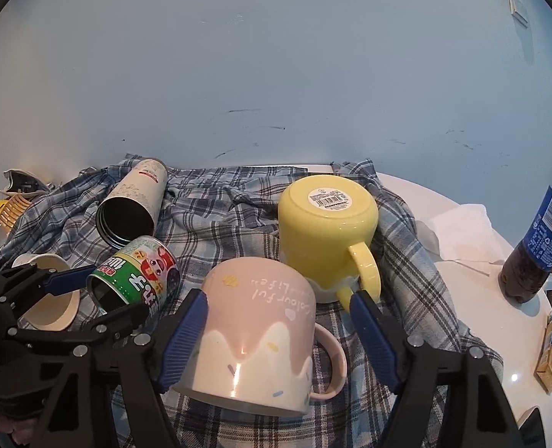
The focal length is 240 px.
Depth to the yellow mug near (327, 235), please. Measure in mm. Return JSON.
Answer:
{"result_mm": 159}
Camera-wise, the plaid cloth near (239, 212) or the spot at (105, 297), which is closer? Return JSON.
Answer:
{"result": "spot at (105, 297)"}
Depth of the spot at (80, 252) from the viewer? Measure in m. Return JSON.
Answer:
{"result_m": 0.266}
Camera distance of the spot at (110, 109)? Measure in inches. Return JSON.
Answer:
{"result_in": 13.7}
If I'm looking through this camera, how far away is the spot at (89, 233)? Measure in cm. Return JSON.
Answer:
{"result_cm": 29.9}
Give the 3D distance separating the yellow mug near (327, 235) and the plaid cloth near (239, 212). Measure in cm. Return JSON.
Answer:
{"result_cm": 15.8}
